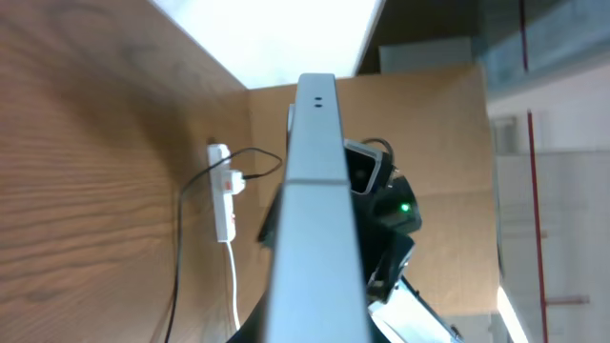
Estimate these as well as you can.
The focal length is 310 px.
camera to point (388, 131) longer than camera to point (196, 219)? Yes or no? yes
Judging by depth only, is point (509, 14) nearer to the viewer than point (475, 194)? Yes or no? no
What's the distance from my viewpoint to point (436, 138), in centimetres? Tell me briefly. In camera coordinates, point (436, 138) has a depth of 101.0 centimetres.
